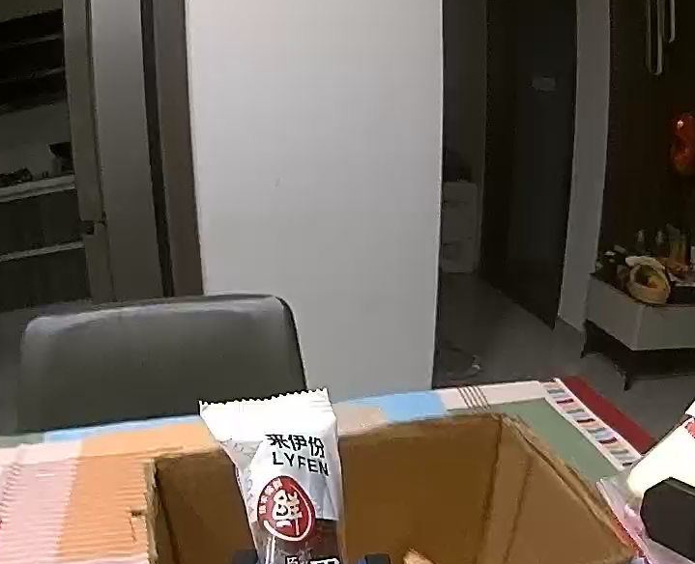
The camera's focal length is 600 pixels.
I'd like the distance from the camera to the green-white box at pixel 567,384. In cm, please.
Not found

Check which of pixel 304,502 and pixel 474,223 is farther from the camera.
pixel 474,223

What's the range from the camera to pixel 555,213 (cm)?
287

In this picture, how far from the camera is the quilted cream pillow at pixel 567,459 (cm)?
Not in frame

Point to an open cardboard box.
519,499

